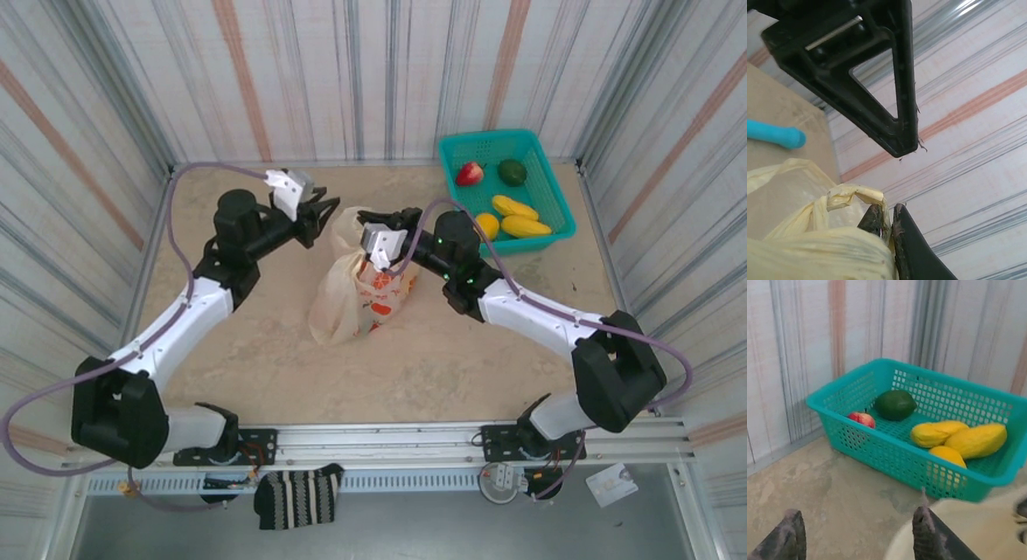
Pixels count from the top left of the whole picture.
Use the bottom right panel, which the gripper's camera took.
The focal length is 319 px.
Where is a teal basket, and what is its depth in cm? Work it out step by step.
Position in the image: (881, 453)
Edges: (807, 397), (1026, 460)
Size in pixels = sqrt((1026 - 807)**2 + (460 - 397)**2) = 228 px
Physical size ~ 35.6 cm
Depth = focal length * physical size / size in pixels = 319 * 35.6 / 228 = 49.8 cm
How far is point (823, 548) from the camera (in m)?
0.429
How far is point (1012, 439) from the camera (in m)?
0.568
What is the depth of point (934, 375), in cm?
65.4
